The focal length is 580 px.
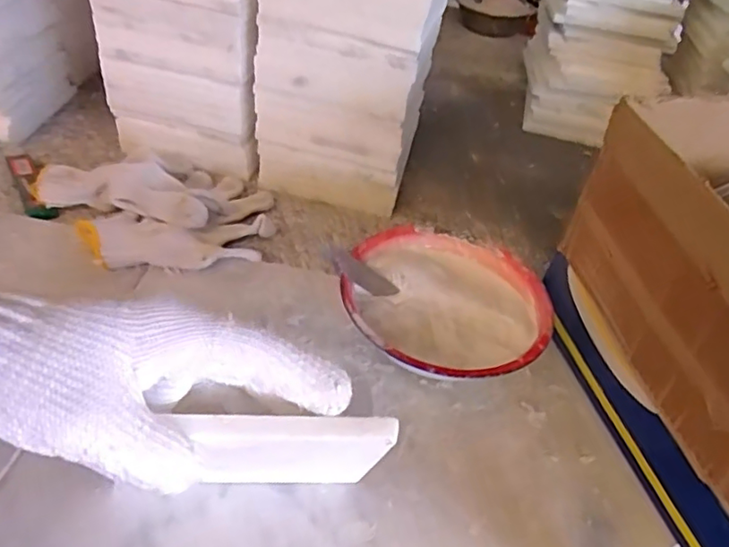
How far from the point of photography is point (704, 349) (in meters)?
0.336

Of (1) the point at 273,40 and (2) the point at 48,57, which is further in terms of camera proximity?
(2) the point at 48,57

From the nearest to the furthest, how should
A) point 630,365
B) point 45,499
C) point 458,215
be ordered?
point 45,499
point 630,365
point 458,215

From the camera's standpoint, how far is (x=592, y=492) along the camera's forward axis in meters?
0.409

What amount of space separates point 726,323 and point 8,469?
0.434 m

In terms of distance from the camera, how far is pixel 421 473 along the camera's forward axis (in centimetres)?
39.8

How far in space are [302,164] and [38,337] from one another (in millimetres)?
441

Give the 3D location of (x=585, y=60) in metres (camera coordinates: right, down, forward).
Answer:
(0.297, -0.287, 0.787)

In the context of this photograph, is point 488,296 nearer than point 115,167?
Yes

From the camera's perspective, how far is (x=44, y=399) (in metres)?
0.201

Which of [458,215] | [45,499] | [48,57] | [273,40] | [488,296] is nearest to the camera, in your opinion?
[45,499]

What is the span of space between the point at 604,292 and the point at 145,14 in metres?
0.487

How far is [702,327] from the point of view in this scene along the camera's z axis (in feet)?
1.106

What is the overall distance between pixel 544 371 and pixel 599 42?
51.1cm

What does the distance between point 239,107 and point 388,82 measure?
0.165 metres

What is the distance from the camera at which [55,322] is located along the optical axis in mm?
211

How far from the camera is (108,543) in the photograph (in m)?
0.342

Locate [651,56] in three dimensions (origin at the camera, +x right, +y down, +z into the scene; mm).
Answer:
(380, -287, 772)

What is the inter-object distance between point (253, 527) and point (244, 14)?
0.434 metres

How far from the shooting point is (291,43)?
1.765 feet

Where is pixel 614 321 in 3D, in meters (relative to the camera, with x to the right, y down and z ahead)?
(0.181, 0.035, 0.422)

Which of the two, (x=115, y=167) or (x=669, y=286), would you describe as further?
(x=115, y=167)

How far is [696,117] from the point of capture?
431 mm
